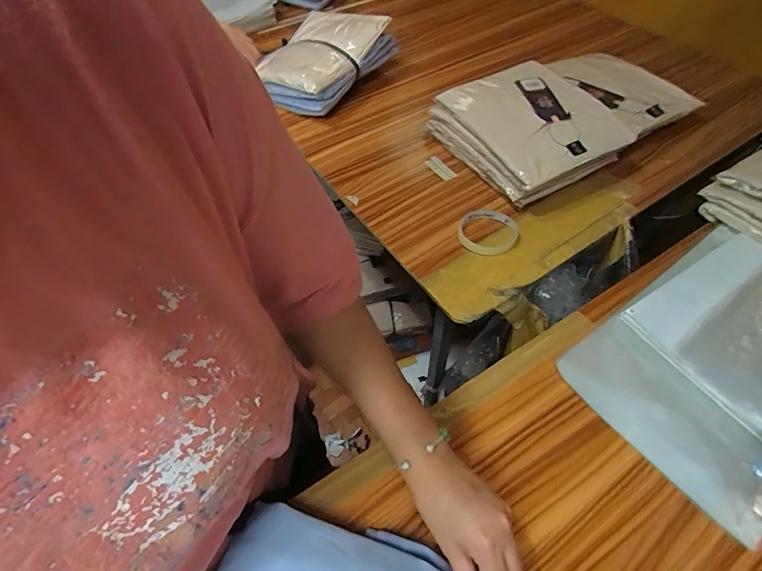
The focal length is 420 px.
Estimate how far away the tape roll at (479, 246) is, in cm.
61.9
